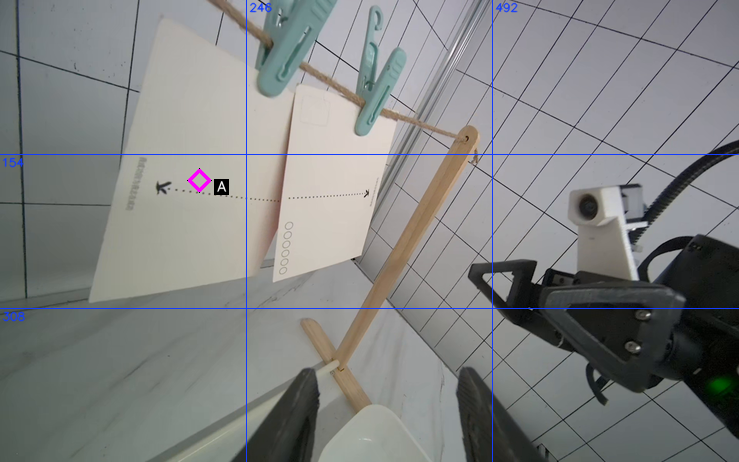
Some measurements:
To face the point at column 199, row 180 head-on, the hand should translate 4 in to the left and 2 in up.
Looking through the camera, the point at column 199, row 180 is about 6 in away.
